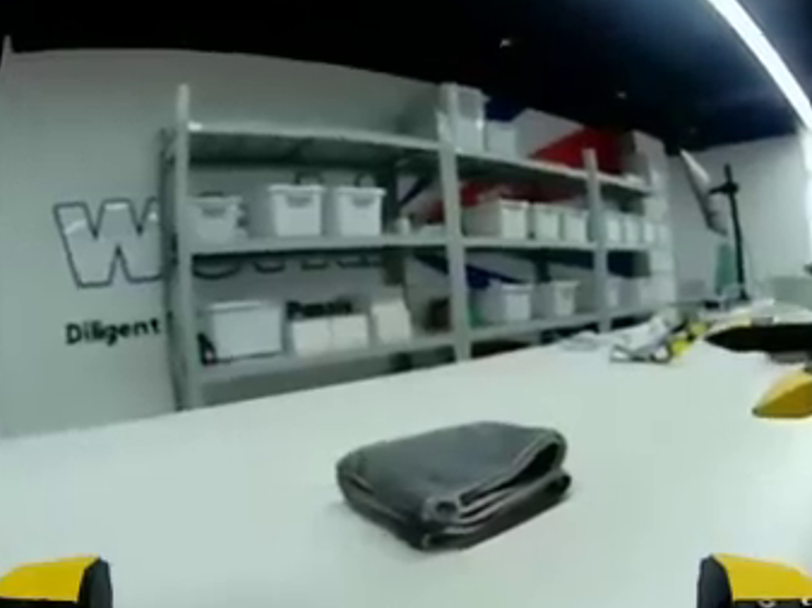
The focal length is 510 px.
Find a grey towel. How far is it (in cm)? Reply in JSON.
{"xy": [452, 486], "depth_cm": 42.6}
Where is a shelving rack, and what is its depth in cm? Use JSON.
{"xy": [448, 159], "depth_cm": 285.1}
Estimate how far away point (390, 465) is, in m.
0.499
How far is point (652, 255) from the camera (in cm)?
476.6
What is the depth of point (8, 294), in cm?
198.1
